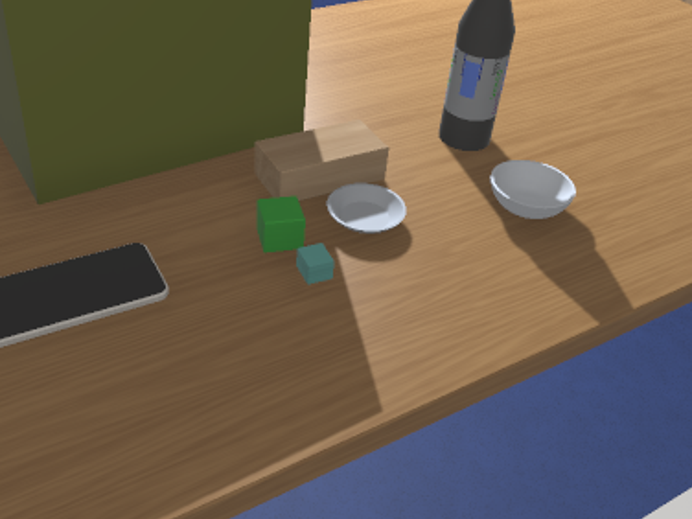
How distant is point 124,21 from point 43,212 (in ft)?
0.66

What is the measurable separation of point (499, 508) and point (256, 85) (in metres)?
0.98

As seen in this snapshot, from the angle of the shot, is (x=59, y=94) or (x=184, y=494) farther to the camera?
(x=59, y=94)

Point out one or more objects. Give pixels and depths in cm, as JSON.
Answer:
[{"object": "bowl", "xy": [367, 208], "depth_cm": 79.8}, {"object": "block", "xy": [280, 223], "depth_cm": 71.9}, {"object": "bottle", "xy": [481, 52], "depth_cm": 82.7}]

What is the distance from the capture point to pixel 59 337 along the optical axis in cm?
63.7

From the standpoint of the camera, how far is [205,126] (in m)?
0.82

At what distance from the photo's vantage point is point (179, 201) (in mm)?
787

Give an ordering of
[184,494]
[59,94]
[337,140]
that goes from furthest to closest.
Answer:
[337,140]
[59,94]
[184,494]

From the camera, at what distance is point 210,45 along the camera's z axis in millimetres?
764

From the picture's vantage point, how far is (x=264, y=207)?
2.402 feet

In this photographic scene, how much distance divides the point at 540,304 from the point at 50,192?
1.548 feet

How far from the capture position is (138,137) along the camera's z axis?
781mm

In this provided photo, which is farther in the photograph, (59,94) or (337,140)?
(337,140)

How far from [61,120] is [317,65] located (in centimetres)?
40.6

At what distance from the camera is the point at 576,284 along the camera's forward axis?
0.74 m

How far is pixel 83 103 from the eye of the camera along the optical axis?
2.379 ft

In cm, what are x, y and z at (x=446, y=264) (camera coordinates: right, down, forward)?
(9.3, 0.4, 75.0)

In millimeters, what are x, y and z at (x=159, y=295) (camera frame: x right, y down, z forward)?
(-158, 30, 673)
